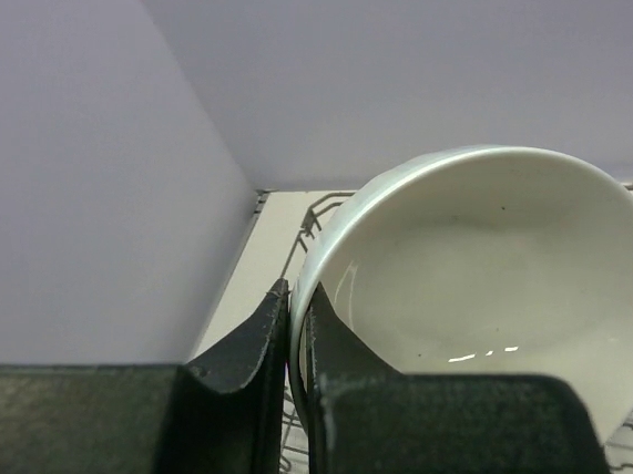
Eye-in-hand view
- What's the range from the camera to the plain white bowl located at [490, 268]?
1: 16 cm
2: 27 cm
3: 9 cm
4: 5 cm
- 1
- what's the real distance point [217, 58] to the plain white bowl located at [490, 268]
1: 42 cm
2: 68 cm
- 2
- I want to know how far point [205, 232] is from the camera.
1: 87 cm
2: 57 cm
3: 37 cm
4: 134 cm
- 1
- Tell me the distance from the camera to point [378, 188].
1: 53 cm
2: 25 cm
3: 12 cm
4: 6 cm
- 3
- What's the camera's distance to point [118, 193]?
1: 68 cm
2: 138 cm
- 1
